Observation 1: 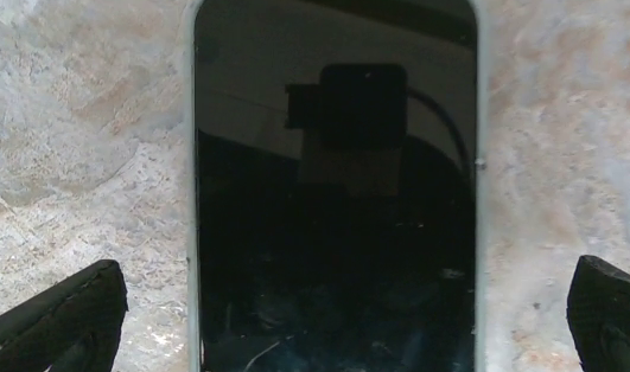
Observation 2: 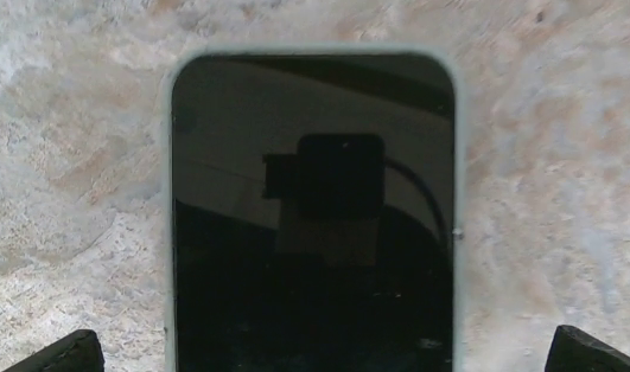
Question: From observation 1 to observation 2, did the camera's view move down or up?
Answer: Up.

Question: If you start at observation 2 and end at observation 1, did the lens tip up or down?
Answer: Down.

